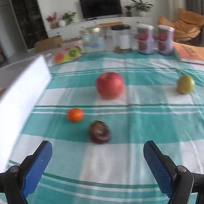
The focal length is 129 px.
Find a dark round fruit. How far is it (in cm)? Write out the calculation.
Location: (99, 132)
Endpoints: (99, 120), (99, 144)
Apparent size = 144 - 120 = 24 px
Real size: about 4.3 cm
Distance = focal length * real size / apparent size = 129 * 4.3 / 24 = 23.1 cm
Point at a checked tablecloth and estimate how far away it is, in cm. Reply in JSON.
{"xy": [188, 130], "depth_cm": 20.6}
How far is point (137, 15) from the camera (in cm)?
209.5
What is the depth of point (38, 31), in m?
2.539
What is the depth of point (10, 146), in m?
0.245
